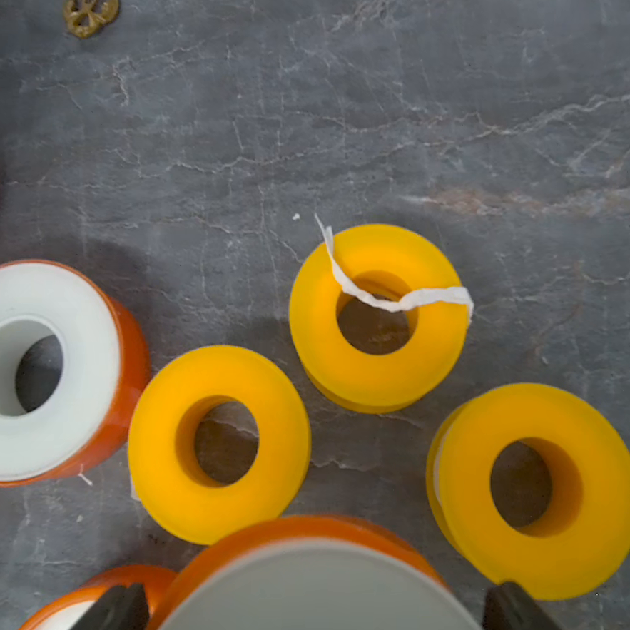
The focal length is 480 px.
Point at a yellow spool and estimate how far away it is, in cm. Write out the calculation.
Location: (567, 552)
Endpoints: (470, 561), (602, 416)
Apparent size = √((602 - 470)² + (561 - 416)²) = 196 px
Actual size ≈ 5.7 cm
Depth = focal length · actual size / apparent size = 480 · 5.7 / 196 = 14.0 cm
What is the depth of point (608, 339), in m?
0.18
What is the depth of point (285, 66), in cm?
20.7
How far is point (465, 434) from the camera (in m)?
0.15
